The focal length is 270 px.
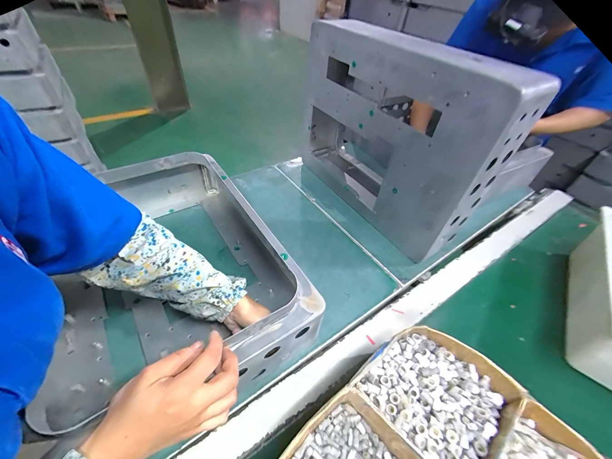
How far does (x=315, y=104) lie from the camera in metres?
0.614

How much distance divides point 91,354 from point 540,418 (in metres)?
0.580

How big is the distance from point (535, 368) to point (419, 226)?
283 millimetres

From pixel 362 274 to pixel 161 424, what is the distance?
38.7cm

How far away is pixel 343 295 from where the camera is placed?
494 mm

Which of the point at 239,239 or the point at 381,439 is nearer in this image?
the point at 381,439

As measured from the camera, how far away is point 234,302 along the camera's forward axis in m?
0.376

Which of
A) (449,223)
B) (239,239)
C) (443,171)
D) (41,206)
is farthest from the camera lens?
(239,239)

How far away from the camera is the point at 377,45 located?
1.388ft

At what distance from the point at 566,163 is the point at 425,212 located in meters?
1.689

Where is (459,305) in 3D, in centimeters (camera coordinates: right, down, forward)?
(27.8, 13.8, 48.2)

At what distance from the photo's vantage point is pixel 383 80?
17.68 inches

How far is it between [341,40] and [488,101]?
0.299m

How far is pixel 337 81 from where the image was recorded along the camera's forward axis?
54.5 centimetres

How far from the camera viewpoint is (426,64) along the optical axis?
0.367 meters

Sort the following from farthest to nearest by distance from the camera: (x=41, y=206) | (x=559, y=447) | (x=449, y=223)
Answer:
(x=449, y=223), (x=559, y=447), (x=41, y=206)

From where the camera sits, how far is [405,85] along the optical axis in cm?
41.4

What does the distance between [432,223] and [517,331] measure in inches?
9.03

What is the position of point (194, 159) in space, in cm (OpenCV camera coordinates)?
(-22.9, -14.3, 54.4)

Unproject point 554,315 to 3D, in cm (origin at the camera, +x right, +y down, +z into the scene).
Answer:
(44.6, 15.6, 47.9)

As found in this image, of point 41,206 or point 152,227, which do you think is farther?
point 152,227

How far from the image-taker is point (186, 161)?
1.784 feet

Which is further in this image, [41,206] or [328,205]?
[328,205]
